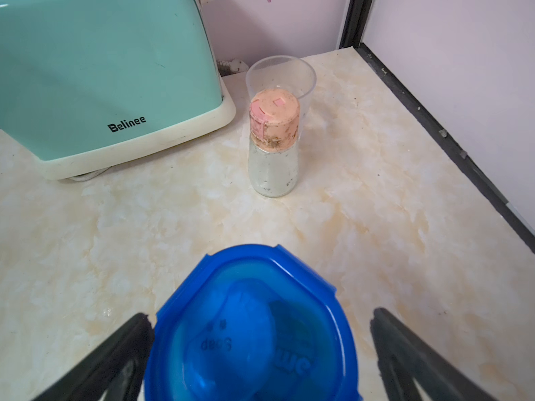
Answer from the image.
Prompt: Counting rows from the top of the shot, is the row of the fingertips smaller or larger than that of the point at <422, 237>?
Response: larger

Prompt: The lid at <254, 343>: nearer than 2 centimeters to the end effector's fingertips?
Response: yes

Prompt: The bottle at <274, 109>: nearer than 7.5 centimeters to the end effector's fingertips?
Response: no

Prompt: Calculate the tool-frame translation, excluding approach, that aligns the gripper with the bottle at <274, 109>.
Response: right 1.1 centimeters, up 6.1 centimeters

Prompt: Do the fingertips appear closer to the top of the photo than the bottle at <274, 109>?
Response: no

